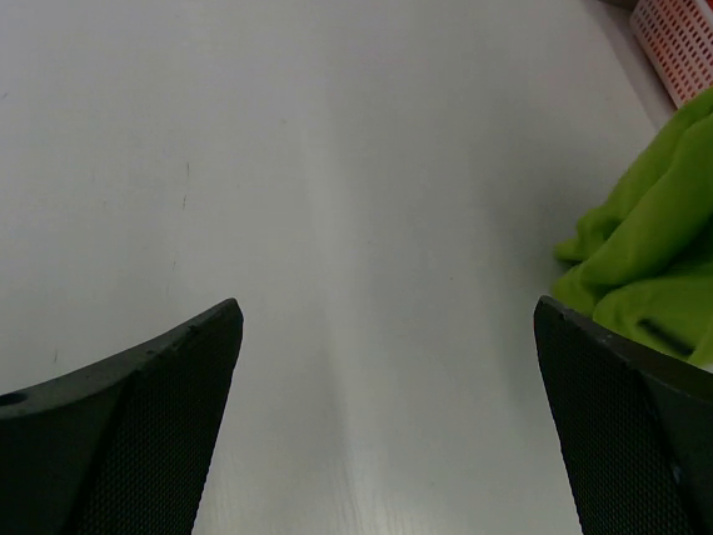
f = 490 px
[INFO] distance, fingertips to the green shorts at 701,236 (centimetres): 27.7
